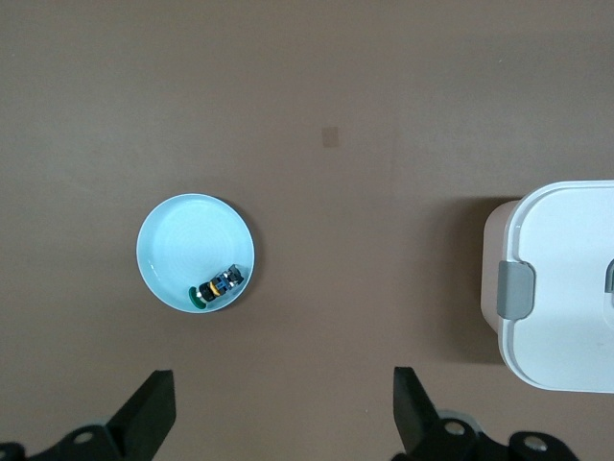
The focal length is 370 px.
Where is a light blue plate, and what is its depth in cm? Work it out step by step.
Pixel: (193, 235)
Edge pixels: (195, 194), (195, 312)
Size in pixels = 312 - 194 = 118 px
True size ≈ 18.1 cm
Distance from the camera = focal length * true size / size in pixels = 370 * 18.1 / 118 = 56.8 cm
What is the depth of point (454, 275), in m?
0.56
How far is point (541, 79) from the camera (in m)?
0.52
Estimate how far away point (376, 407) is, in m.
0.59
